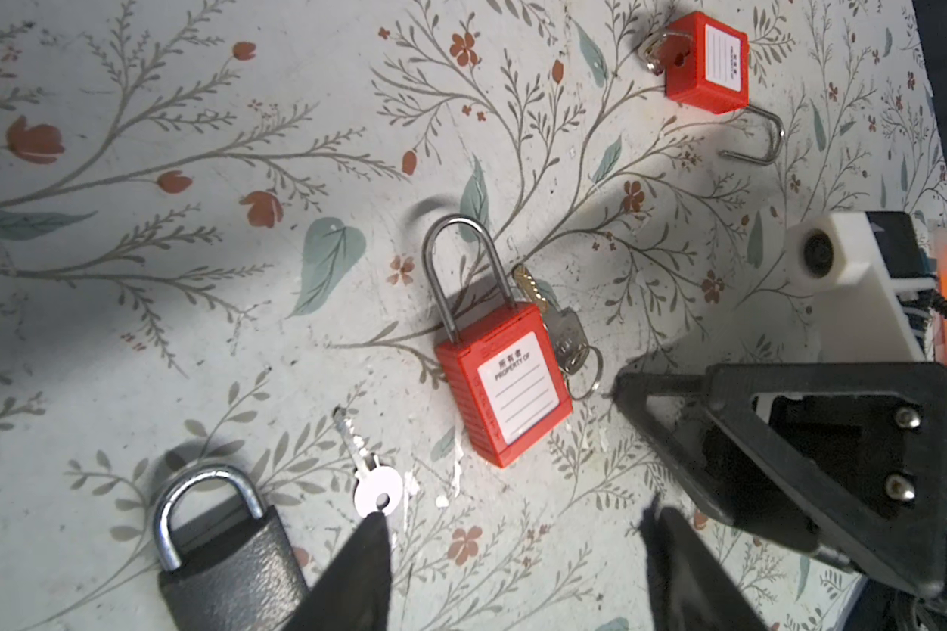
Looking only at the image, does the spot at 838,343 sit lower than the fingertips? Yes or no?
no
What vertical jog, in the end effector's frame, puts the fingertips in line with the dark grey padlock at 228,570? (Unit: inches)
2.1 in down
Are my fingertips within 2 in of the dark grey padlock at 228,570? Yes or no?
no
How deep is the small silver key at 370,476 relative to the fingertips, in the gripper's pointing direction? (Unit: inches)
2.6 in
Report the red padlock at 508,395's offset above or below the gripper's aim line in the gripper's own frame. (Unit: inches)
1.7 in down
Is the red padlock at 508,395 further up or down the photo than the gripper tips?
up
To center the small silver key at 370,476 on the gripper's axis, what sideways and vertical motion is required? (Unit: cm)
5.0 cm left / 5.9 cm down
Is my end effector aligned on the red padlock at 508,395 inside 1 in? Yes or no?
no
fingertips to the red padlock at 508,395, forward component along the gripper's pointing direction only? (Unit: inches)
3.3 in
